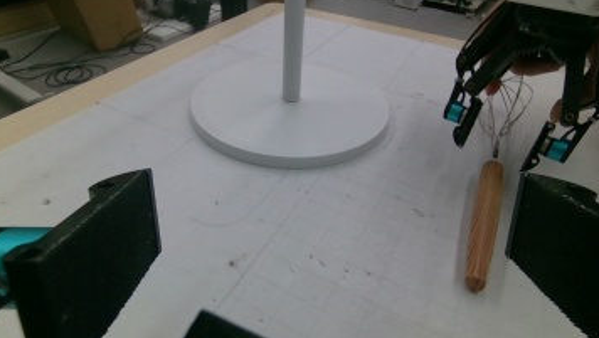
What's the range from the camera to the point at x=456, y=31?
(A) 119.2cm
(B) 261.0cm
(C) 571.7cm
-> B
Distance of the point at x=184, y=36 relative to the point at x=36, y=216?
(A) 213.9cm
(B) 329.4cm
(C) 139.0cm
(D) 507.2cm
-> A
Quick check: how far is the point at x=216, y=269 from the point at x=409, y=147?
(A) 21.6cm
(B) 4.7cm
(C) 10.0cm
-> A
Determine whether the point at x=41, y=106 or the point at x=12, y=71 is closer to the camera.
(A) the point at x=41, y=106
(B) the point at x=12, y=71
-> A
From where the camera sits, does the point at x=184, y=36 lie nearer than the point at x=216, y=269?
(A) No
(B) Yes
-> A
